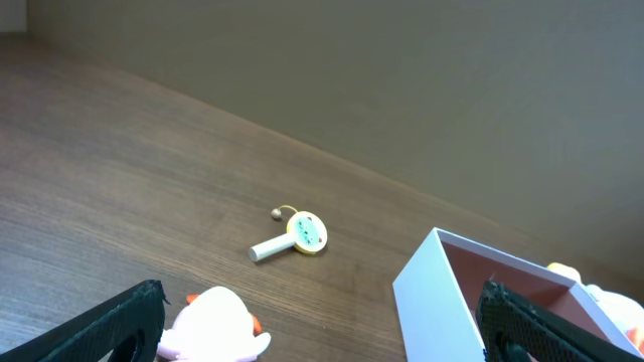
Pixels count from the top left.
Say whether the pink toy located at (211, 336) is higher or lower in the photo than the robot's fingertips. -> The pink toy located at (211, 336) is lower in the photo.
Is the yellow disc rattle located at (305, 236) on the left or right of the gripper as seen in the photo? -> Going by the photo, left.
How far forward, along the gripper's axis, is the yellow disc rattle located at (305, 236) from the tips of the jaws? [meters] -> Roughly 0.230 meters ahead of the tips.
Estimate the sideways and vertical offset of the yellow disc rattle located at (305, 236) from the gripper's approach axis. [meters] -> Shift 0.020 meters left and 0.144 meters down.
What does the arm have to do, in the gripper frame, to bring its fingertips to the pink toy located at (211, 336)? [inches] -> Move the gripper 2.8 inches left, 4.2 inches down and 2.8 inches forward.
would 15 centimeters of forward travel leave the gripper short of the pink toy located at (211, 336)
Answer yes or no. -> no
